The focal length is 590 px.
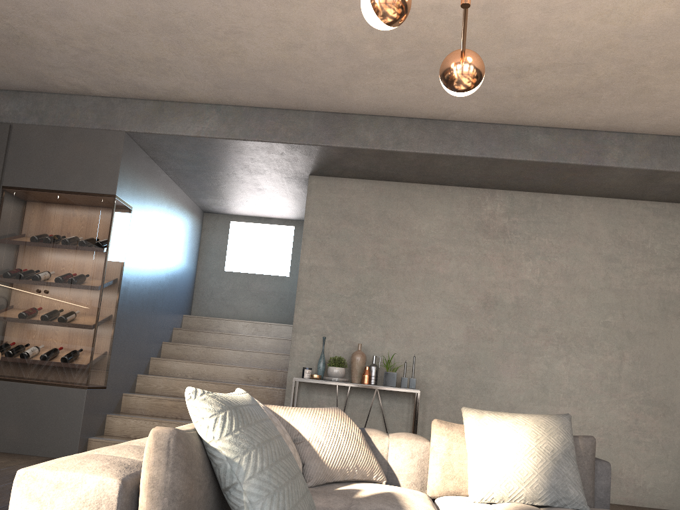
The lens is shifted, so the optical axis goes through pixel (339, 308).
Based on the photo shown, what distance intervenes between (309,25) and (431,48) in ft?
2.69

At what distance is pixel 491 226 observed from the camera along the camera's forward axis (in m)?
5.49

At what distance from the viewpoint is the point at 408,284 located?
546 cm

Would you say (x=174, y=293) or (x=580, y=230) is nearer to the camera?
(x=580, y=230)

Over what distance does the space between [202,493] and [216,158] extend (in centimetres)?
449

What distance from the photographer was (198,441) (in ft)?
4.75

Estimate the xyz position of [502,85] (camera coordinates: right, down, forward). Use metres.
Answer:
(1.18, -1.61, 4.25)

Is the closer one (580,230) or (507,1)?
(507,1)

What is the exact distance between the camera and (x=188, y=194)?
666cm

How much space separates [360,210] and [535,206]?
163 centimetres

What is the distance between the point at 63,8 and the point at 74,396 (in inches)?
112

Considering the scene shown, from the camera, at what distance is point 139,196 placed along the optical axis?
17.8 feet

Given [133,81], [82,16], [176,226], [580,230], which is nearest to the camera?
[82,16]

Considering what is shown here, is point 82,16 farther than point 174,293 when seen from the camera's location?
No

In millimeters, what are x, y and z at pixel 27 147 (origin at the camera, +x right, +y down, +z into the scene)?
(-2679, -1386, 5028)

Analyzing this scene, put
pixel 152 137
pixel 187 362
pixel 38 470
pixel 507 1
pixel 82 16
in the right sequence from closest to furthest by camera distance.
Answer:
pixel 38 470 < pixel 507 1 < pixel 82 16 < pixel 152 137 < pixel 187 362

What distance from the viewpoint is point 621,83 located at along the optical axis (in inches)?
160

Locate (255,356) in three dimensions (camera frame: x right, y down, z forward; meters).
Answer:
(-0.90, 0.51, 6.27)

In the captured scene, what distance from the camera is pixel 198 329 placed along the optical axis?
22.6 ft

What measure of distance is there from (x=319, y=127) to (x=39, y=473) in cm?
411

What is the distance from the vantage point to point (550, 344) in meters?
5.32

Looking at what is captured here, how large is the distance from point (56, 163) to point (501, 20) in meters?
3.73

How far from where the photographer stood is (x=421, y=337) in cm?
539
